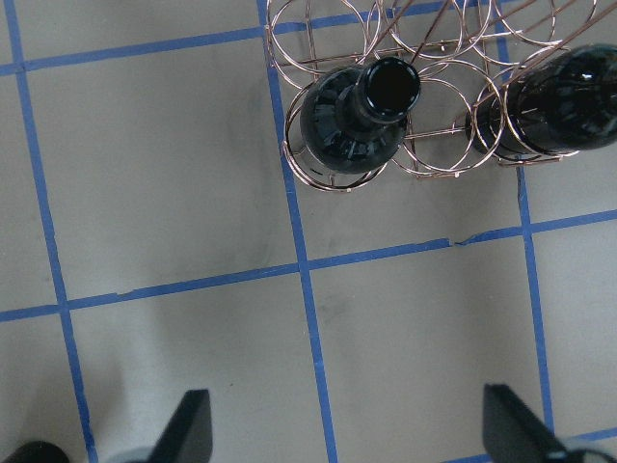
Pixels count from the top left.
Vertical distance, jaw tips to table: 301 millimetres
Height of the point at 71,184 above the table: 0 millimetres
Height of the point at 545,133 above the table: 148 millimetres
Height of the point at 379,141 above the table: 173 millimetres
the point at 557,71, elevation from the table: 159 millimetres
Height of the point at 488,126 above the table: 68 millimetres
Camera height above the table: 455 millimetres
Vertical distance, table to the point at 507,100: 110 millimetres
